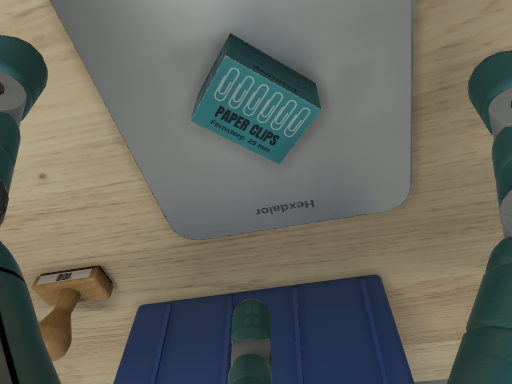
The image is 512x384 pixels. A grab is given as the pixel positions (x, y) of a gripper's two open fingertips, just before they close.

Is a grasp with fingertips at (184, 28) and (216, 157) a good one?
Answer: No

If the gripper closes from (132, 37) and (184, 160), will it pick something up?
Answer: No

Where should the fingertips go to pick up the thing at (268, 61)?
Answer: [[178, 52], [324, 130]]

